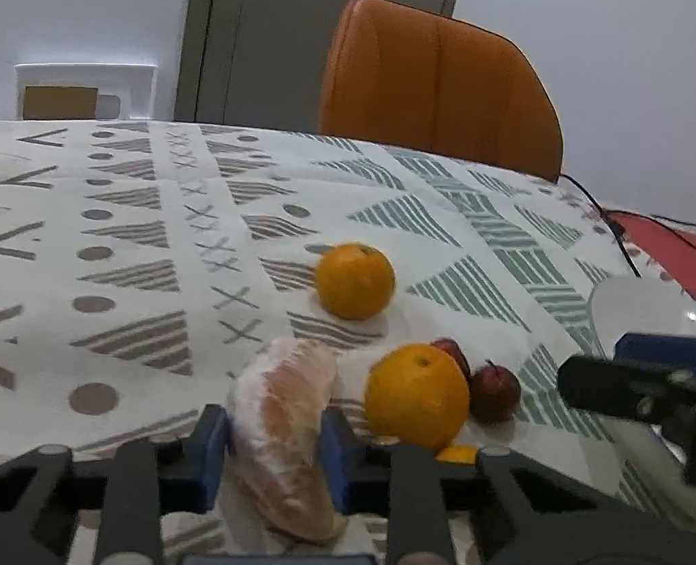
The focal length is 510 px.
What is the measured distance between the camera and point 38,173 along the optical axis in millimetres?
290

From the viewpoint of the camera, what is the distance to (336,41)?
63.9cm

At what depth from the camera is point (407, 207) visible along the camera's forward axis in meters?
0.374

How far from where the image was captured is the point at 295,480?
129 millimetres

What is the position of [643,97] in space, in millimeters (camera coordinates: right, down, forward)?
(673, -408, 938)

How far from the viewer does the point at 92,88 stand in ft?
4.381

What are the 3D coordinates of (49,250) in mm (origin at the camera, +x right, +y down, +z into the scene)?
(-150, -18, 223)

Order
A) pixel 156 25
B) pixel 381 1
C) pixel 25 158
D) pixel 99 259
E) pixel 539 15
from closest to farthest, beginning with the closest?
pixel 99 259, pixel 25 158, pixel 381 1, pixel 539 15, pixel 156 25

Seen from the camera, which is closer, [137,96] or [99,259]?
[99,259]

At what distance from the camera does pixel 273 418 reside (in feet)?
0.460

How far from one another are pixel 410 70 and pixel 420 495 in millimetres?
743

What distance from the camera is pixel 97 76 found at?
1.329m

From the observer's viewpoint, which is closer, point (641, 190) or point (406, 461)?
point (406, 461)

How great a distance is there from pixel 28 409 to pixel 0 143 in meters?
0.283

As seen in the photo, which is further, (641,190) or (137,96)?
(137,96)

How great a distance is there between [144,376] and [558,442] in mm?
182

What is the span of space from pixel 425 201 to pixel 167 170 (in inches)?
7.77

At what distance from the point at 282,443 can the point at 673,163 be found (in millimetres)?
1070

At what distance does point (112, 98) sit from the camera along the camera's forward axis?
138.8 centimetres

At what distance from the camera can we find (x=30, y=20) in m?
1.166

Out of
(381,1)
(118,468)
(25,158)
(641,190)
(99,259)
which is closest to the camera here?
(118,468)

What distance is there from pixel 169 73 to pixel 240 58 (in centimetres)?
23.1

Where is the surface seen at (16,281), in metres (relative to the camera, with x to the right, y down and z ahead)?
(-0.152, -0.001, 0.197)
